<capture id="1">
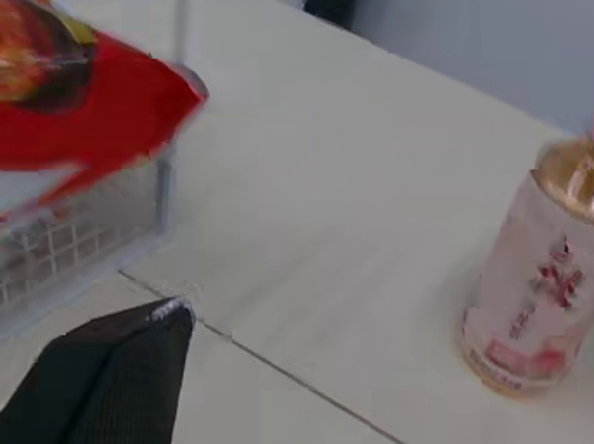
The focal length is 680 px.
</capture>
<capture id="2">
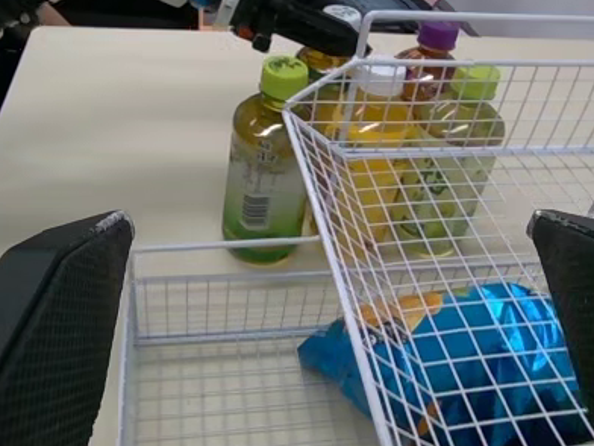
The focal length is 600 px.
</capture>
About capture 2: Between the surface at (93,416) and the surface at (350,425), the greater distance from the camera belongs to the surface at (350,425).
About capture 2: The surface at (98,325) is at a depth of 8.4 centimetres.
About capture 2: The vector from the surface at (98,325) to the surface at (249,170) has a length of 29.4 centimetres.
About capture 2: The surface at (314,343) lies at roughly 35.4 centimetres from the camera.
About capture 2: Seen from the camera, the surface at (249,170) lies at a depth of 37.4 centimetres.
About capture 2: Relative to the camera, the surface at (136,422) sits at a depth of 33.6 centimetres.
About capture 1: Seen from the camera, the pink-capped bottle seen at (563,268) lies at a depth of 28.2 centimetres.
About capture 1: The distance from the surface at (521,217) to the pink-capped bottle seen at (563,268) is 3.0 centimetres.
